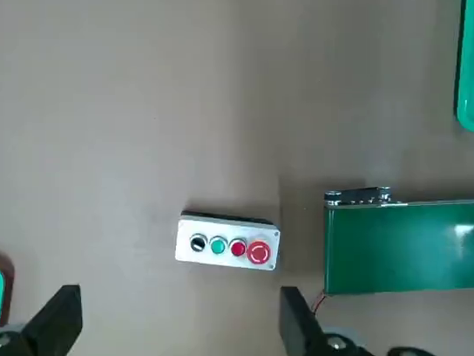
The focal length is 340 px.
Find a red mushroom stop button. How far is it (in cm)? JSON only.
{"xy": [258, 253], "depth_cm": 54.6}
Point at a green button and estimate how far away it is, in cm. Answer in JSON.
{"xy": [218, 244], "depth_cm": 55.4}
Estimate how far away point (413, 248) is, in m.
0.571
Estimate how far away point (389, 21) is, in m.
0.579
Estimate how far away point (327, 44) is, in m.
0.584
